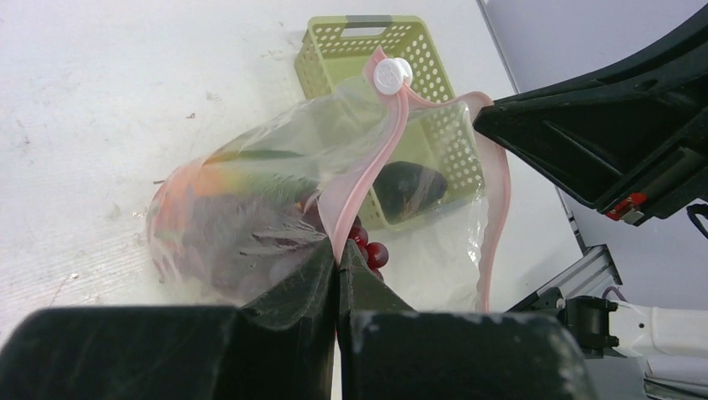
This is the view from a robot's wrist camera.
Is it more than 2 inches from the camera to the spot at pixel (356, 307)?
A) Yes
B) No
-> A
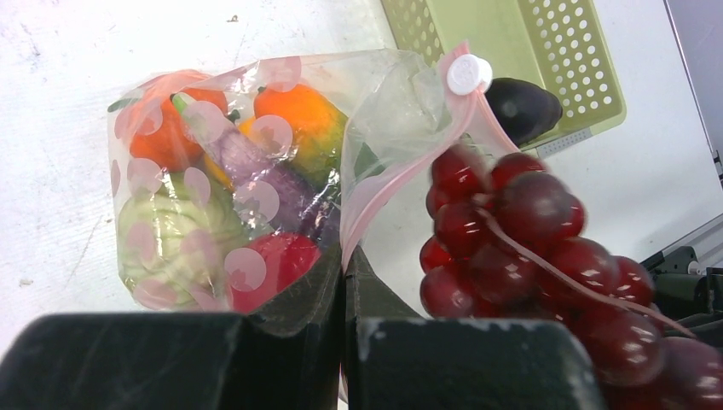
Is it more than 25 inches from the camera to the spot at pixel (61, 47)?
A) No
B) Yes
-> A
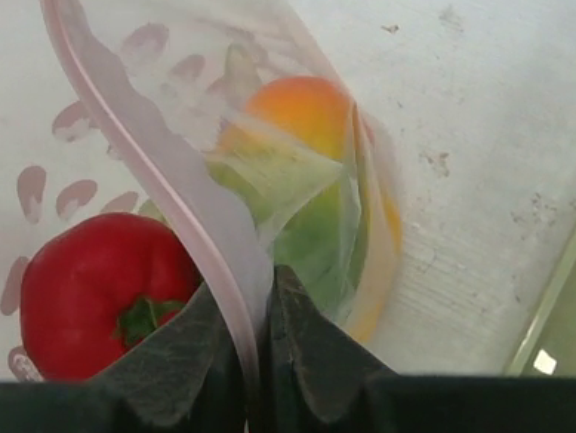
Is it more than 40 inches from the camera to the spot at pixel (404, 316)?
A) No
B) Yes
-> A
